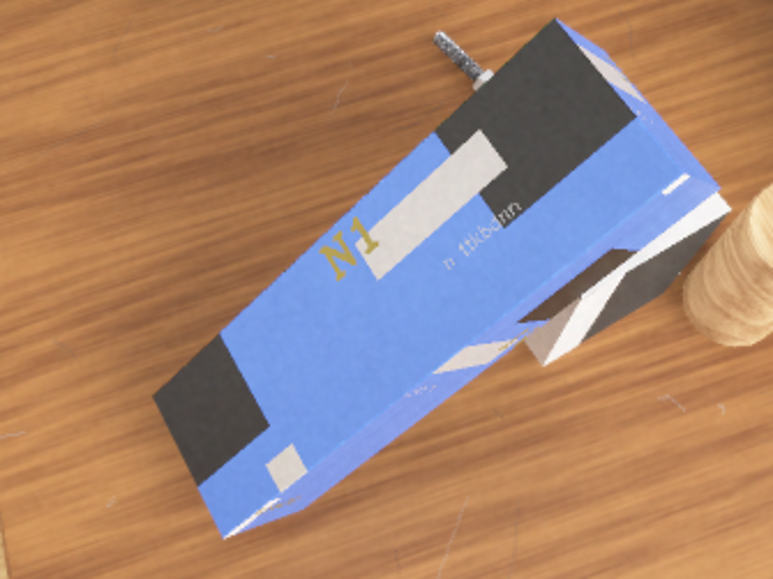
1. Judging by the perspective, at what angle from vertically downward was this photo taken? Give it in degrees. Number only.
20
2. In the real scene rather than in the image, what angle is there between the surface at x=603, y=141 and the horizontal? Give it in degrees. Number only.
37
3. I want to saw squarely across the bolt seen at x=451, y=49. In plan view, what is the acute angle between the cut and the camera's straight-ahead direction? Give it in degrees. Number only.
50
